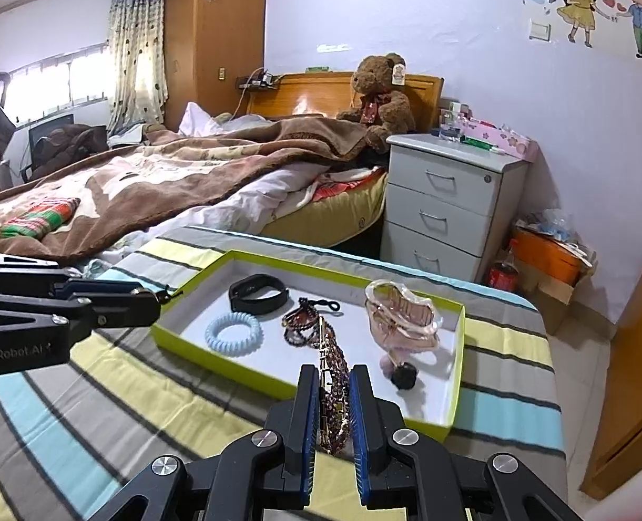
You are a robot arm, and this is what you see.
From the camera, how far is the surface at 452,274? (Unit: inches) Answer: 40.4 in
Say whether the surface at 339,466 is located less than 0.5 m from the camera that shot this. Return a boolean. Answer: true
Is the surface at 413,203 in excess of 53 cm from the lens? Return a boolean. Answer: true
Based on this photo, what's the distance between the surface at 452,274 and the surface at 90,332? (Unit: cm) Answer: 105.9 cm
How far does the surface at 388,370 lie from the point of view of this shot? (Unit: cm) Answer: 25.7 cm
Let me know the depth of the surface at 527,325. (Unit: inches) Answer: 12.5 in
